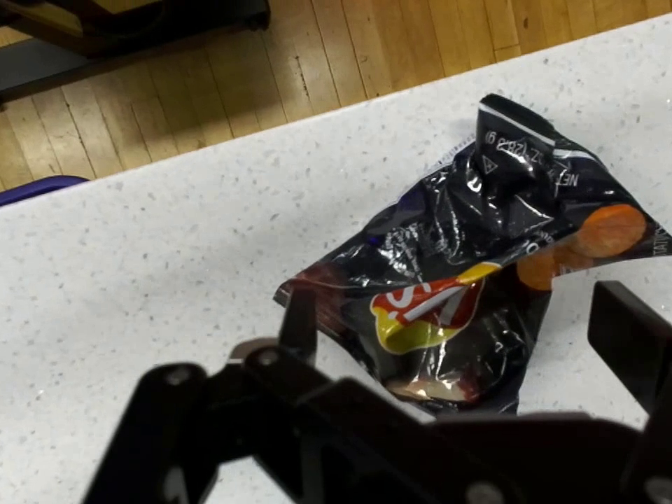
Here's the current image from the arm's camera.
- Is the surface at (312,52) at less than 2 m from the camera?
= yes
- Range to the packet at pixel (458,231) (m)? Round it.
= 0.23
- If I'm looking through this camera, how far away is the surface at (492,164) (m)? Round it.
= 0.22
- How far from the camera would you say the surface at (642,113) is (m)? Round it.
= 0.25
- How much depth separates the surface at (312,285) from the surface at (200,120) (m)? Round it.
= 0.86
